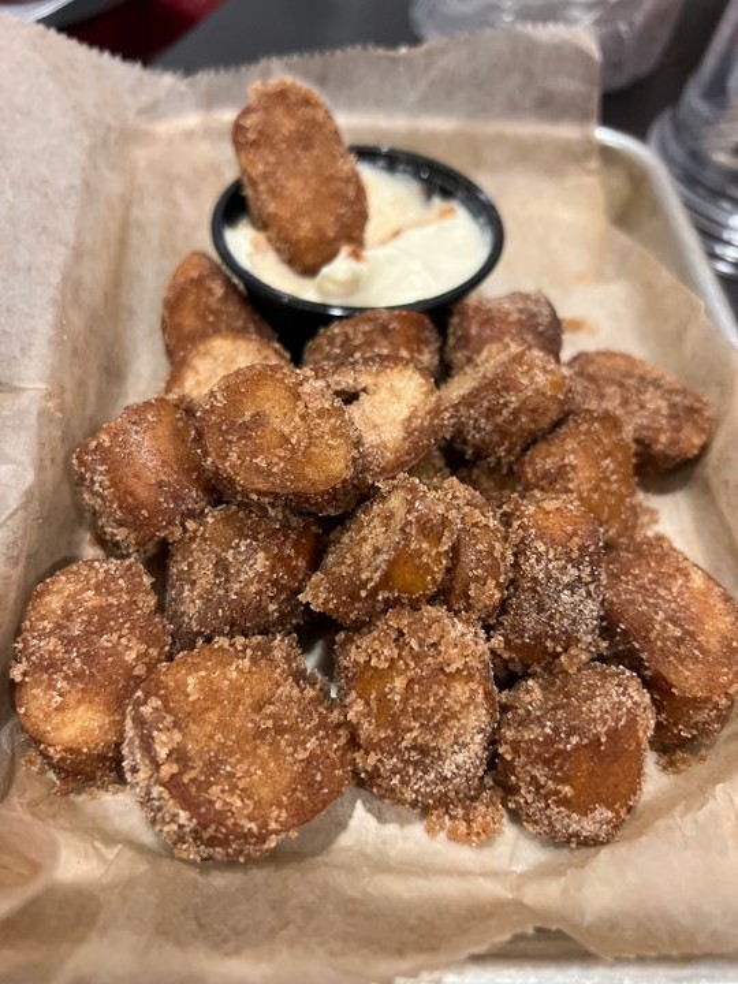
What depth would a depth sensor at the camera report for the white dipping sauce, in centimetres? About 32.6 cm
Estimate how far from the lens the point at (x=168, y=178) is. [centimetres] About 35.9 cm
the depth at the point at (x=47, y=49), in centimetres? About 33.2 cm
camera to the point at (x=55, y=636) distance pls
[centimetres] About 25.8 cm
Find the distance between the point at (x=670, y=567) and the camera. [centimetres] About 27.2 cm
